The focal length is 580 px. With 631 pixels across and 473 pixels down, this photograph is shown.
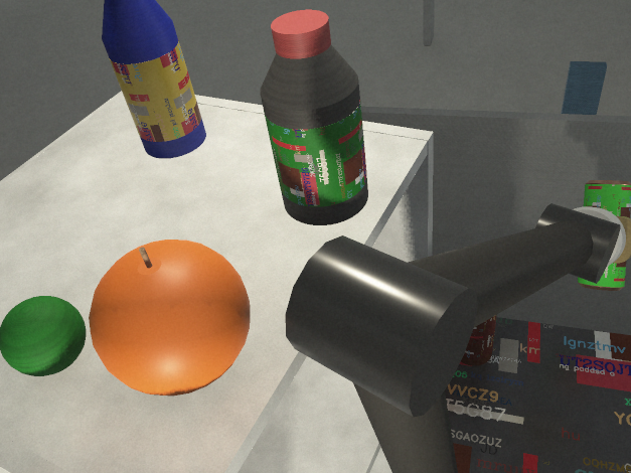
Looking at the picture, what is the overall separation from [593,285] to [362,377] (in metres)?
0.582

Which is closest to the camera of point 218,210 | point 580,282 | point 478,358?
point 218,210

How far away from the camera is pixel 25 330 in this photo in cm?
27.3

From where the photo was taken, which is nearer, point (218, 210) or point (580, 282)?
point (218, 210)

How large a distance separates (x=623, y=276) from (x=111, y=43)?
0.633m

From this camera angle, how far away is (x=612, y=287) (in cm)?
70.5

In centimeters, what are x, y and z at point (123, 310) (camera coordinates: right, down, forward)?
(-7.9, 3.1, 24.0)

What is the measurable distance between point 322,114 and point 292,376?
0.445 ft

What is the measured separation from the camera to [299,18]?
301mm

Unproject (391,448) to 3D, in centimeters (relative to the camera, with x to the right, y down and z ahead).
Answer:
(4.2, 11.5, 31.7)

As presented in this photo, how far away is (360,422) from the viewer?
1.635 feet

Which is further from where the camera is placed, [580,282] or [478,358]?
[478,358]

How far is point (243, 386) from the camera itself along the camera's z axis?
0.914 feet

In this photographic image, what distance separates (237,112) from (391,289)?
0.956ft

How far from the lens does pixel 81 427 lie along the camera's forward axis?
0.274 m

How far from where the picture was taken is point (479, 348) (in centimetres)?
76.5

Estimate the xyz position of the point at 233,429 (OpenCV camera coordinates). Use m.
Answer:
(-0.037, 0.087, 0.263)

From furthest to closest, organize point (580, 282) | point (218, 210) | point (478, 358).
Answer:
point (478, 358), point (580, 282), point (218, 210)

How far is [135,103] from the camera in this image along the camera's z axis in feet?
1.332

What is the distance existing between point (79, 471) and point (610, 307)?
3.890 ft

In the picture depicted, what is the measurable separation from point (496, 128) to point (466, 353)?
1.377 ft

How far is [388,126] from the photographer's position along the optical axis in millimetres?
427
